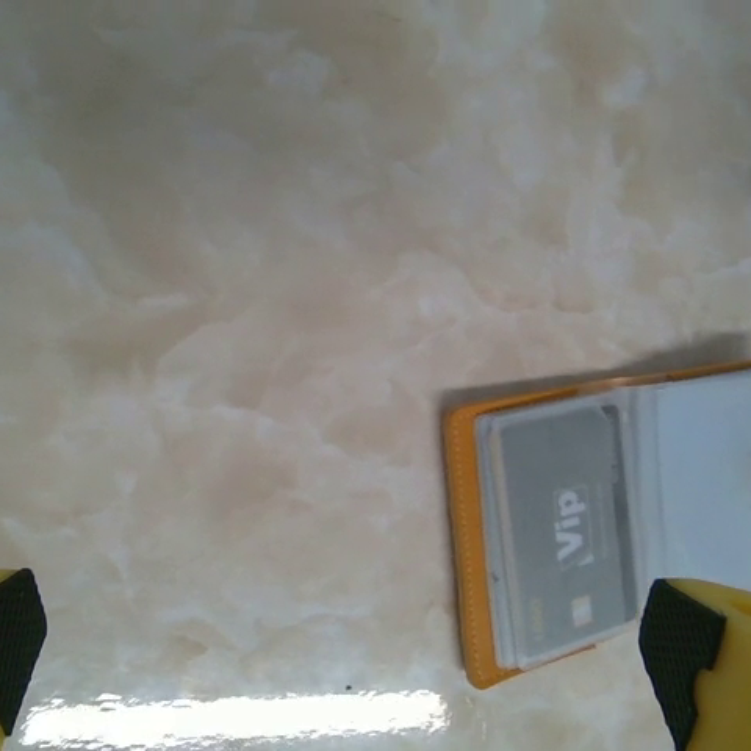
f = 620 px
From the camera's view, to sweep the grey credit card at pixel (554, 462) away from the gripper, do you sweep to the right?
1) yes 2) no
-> 1
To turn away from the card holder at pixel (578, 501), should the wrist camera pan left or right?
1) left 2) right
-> 1
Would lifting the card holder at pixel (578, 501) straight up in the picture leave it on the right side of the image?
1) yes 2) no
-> 1
